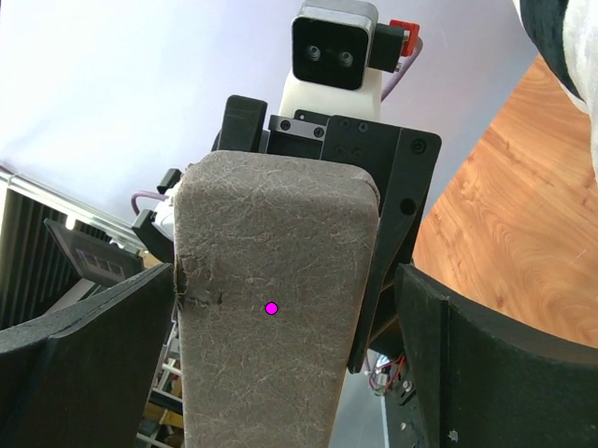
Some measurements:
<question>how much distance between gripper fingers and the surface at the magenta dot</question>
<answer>1.4cm away.</answer>
